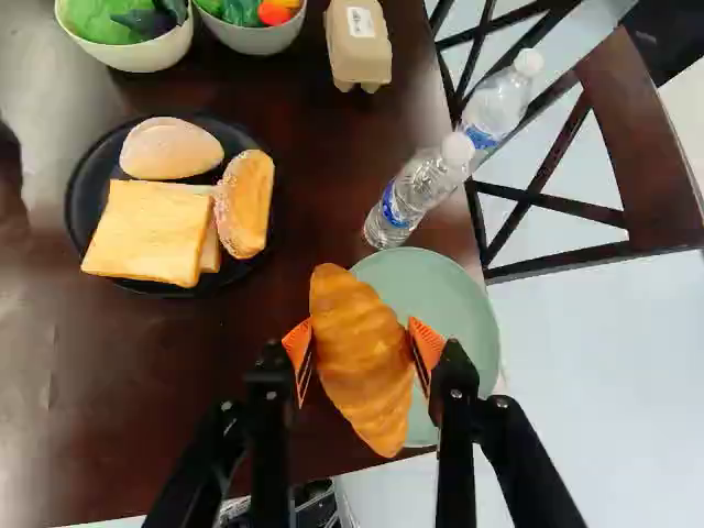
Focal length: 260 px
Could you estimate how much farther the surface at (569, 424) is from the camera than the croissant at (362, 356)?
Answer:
Just about 100.9cm.
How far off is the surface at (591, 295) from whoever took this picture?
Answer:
Close to 134.1cm.
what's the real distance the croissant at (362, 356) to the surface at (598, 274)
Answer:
About 176.7cm apart.
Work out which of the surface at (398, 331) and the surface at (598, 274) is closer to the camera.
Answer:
Going with the surface at (398, 331).
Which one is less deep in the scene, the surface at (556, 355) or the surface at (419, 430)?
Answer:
The surface at (419, 430) is nearer the lens.
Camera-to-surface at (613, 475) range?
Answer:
Estimated at 116.1cm.
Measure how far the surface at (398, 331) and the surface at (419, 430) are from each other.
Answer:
Best guess: 23.0cm.
